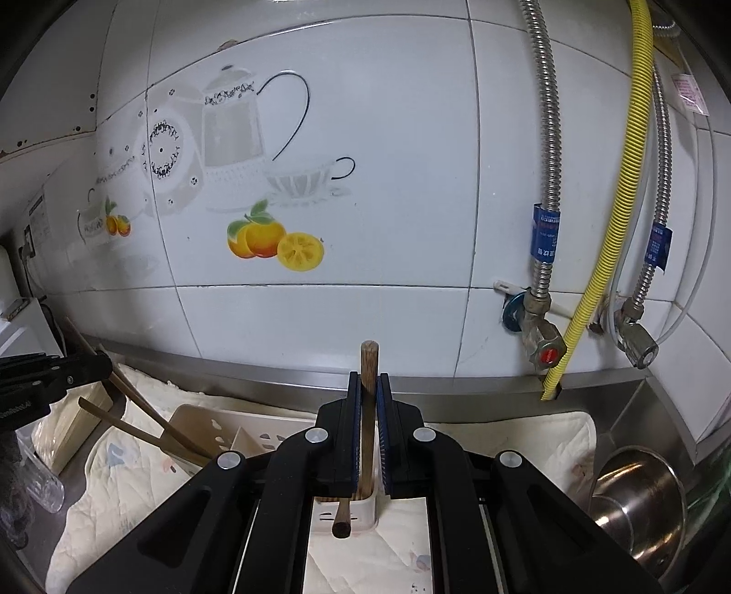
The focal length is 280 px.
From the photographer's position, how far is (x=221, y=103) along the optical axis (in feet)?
0.590

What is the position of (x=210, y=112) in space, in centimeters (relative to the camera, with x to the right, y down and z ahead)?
(-14.4, -18.6, 18.4)

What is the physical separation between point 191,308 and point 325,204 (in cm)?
21.5

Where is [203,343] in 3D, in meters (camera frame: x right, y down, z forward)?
(-0.214, 0.044, 0.328)

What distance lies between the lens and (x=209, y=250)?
258 mm

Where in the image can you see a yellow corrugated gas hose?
(626, 182)

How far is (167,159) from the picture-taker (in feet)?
0.685

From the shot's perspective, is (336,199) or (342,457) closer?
(342,457)

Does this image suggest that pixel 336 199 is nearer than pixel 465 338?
Yes

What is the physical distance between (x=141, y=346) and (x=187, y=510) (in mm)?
460

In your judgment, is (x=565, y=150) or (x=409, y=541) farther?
(x=409, y=541)

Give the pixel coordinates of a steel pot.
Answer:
(640, 497)

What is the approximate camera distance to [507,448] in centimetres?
28.3

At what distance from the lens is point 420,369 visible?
0.984 ft

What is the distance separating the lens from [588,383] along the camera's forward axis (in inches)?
10.24

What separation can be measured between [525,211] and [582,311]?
120 millimetres

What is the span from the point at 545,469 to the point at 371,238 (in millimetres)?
356

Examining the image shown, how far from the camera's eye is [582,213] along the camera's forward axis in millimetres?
188

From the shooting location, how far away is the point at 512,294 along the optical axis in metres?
0.237
